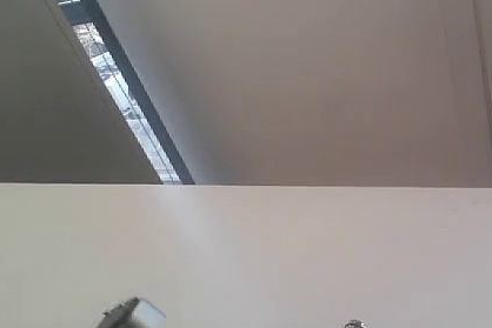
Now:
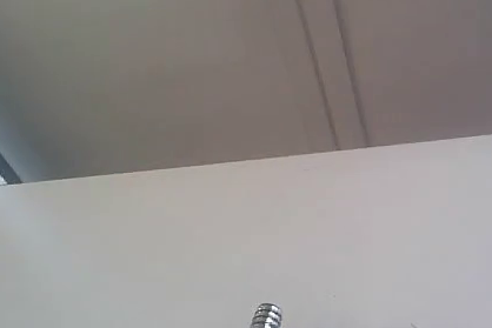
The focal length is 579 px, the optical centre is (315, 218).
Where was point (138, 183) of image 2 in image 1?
[302, 196]
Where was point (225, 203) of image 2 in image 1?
[384, 226]
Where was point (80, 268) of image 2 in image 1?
[244, 268]
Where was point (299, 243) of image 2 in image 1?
[458, 278]
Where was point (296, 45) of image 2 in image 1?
[472, 76]
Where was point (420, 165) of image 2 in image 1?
out of view
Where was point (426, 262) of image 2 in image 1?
out of view
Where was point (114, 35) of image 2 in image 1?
[296, 55]
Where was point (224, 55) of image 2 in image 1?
[396, 81]
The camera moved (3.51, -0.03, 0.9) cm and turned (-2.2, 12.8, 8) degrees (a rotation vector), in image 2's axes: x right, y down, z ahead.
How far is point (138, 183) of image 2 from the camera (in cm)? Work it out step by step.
In image 1: (302, 196)
Lens distortion: small
With the camera's turn undone = (302, 196) rotated by (2.2, -12.8, -8) degrees = (165, 184)
Parallax in x = 165 - 138 = 27 px
Pixels from centre = 165 - 315 = -150 px
Depth = (focal length · move right - pixels from centre · move ahead) / parallax = (579 · 3.51 - (-150) · 0.9) / 27 = (2032.29 - (-135)) / 27 = 2167.29 / 27 = 80.3 cm
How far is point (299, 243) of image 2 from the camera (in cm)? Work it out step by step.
In image 1: (458, 278)
Lens distortion: small
With the camera's turn undone = (458, 278) rotated by (2.2, -12.8, -8) degrees = (331, 243)
Parallax in x = 331 - 299 = 32 px
Pixels from centre = 331 - 315 = 16 px
Depth = (focal length · move right - pixels from centre · move ahead) / parallax = (579 · 3.51 - 16 · 0.9) / 32 = (2032.29 - 14.4) / 32 = 2017.89 / 32 = 63.1 cm
